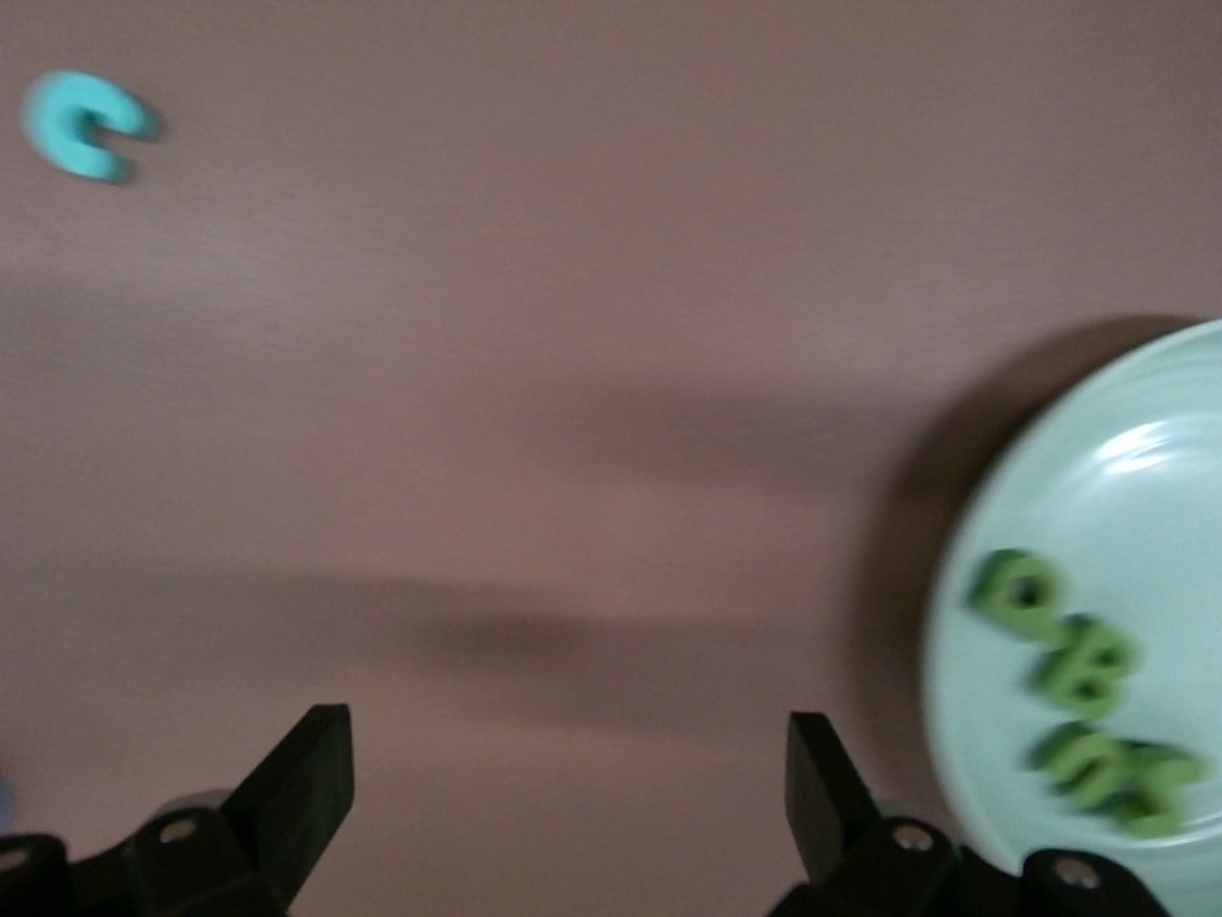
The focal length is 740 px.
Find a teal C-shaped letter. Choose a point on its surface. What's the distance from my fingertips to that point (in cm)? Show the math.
Where the fingertips would meet: at (570, 746), depth ≈ 16.4 cm
Teal C-shaped letter: at (81, 127), depth ≈ 19.3 cm
Ahead = object depth - fingertip depth = 19.3 - 16.4 = 2.9 cm
Right of the fingertips ≈ -13.0 cm
Down from the fingertips ≈ -15.1 cm
Total distance = √(ahead² + right² + down²) = √(2.9² + (-13.0)² + (-15.1)²) = 20.1 cm
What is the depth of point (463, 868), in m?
0.238
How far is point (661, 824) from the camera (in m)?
0.243
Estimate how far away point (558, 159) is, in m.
0.208
